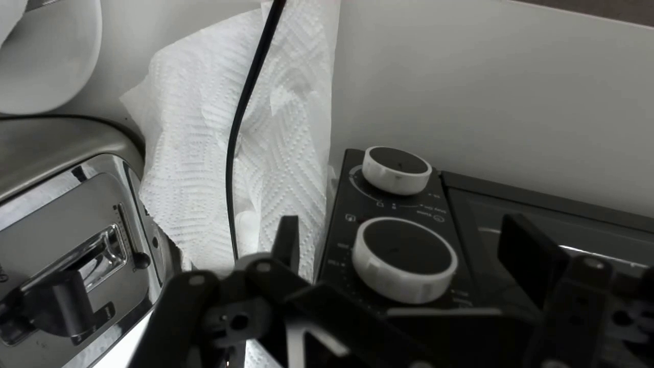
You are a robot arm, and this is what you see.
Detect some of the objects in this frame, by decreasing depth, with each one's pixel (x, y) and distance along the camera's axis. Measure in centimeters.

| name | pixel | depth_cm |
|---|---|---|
| white bowl | [53, 51] | 29.1 |
| white paper towel | [184, 109] | 28.1 |
| silver toaster | [83, 260] | 25.1 |
| black toaster oven | [403, 233] | 17.0 |

